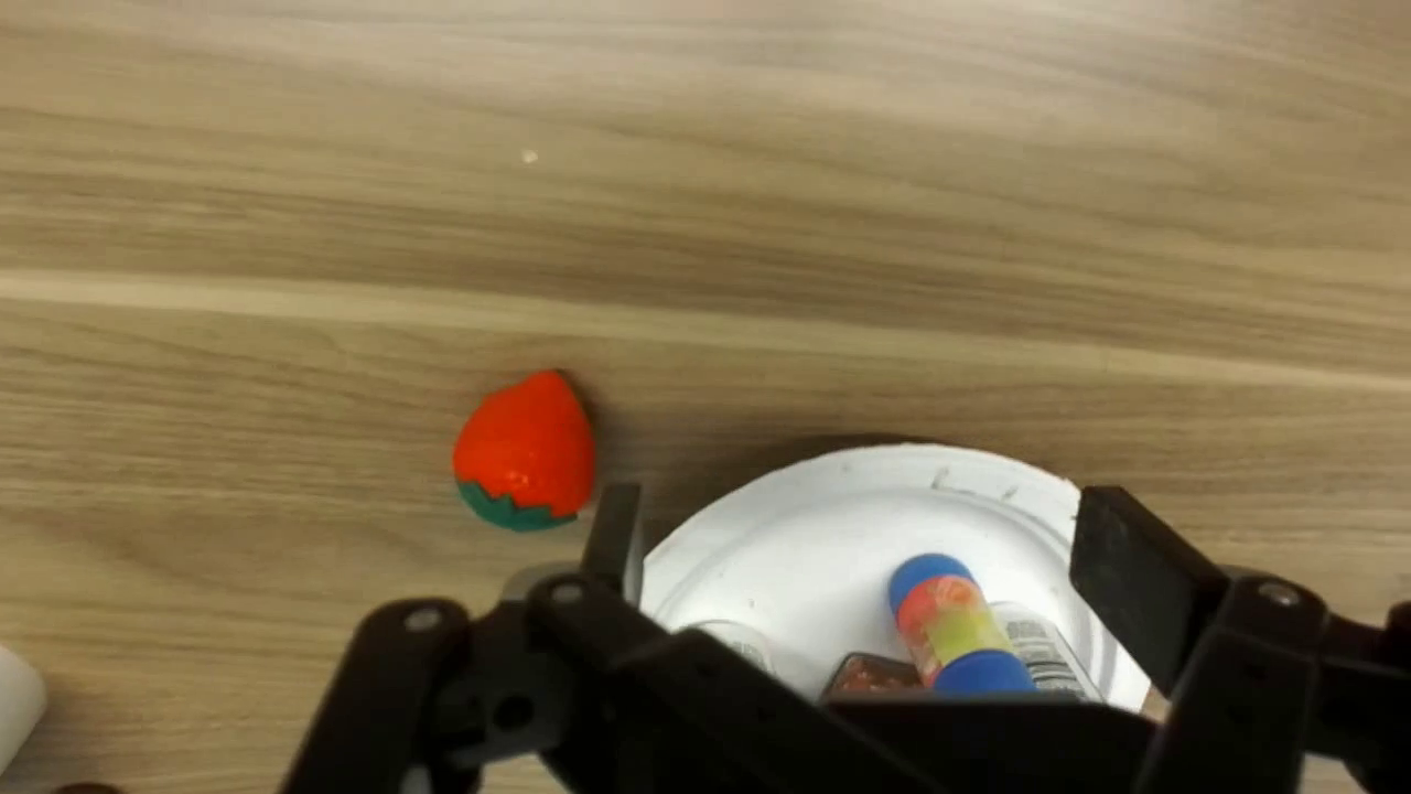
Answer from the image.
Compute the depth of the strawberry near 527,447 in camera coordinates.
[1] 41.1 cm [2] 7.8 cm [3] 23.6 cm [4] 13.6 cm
3
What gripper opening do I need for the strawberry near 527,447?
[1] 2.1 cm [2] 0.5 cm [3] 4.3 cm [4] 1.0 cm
3
